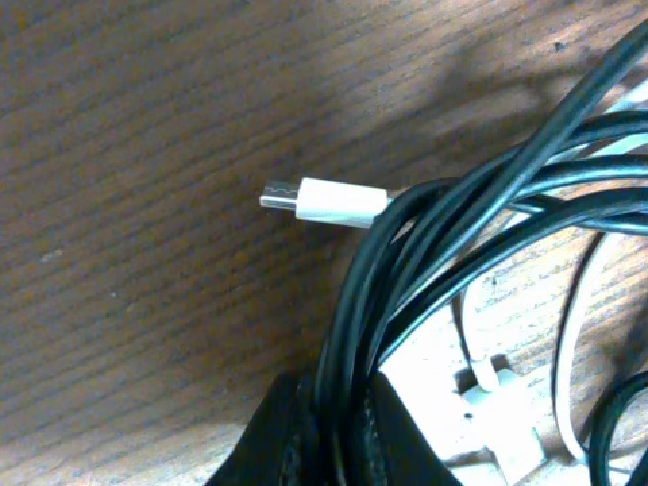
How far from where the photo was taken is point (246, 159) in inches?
3.38

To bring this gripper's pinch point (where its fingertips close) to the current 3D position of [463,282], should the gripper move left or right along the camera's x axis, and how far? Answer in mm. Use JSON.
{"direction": "right", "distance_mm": 27}

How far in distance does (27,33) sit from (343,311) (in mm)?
73

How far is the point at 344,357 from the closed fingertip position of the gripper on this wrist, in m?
0.022

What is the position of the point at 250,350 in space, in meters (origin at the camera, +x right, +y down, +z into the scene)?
(-0.016, 0.023, 0.094)

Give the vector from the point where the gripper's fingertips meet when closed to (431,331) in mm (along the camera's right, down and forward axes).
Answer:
(23, -14, 4)

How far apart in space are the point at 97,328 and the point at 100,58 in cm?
5.2

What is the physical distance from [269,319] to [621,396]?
9.0 centimetres

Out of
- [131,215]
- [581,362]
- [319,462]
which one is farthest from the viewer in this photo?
[581,362]

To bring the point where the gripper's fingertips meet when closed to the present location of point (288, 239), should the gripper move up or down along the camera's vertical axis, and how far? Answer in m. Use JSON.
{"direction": "up", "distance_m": 0.035}

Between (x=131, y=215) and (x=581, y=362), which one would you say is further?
(x=581, y=362)

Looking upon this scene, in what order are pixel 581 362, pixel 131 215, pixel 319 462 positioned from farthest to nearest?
pixel 581 362 > pixel 131 215 > pixel 319 462

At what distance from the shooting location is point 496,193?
0.077 metres

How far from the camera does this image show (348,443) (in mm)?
64

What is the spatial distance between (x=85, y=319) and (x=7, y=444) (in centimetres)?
3.2

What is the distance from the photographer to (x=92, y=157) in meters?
0.082

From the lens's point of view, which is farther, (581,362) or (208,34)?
(581,362)

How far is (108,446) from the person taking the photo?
0.310 feet

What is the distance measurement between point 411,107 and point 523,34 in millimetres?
27

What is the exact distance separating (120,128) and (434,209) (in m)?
0.060

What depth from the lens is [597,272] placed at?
0.101m

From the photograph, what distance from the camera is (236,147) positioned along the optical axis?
85mm

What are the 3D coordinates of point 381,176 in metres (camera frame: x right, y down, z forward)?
(0.012, -0.014, 0.090)

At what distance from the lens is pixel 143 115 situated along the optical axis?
0.082 meters

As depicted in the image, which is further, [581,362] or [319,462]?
[581,362]

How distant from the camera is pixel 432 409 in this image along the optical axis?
0.103 meters

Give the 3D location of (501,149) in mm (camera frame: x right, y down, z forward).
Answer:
(38, -20, 92)
